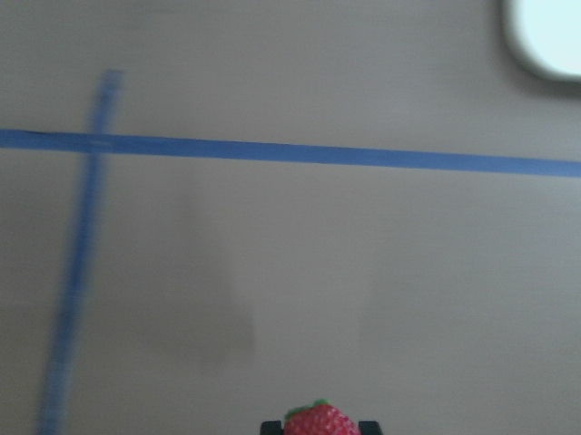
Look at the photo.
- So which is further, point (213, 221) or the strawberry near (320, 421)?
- point (213, 221)
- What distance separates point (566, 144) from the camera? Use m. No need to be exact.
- roughly 0.25 m
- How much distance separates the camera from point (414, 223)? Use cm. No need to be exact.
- roughly 23 cm
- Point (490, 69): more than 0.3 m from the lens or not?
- no
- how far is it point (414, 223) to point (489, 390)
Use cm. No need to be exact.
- roughly 10 cm
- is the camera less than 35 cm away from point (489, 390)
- yes
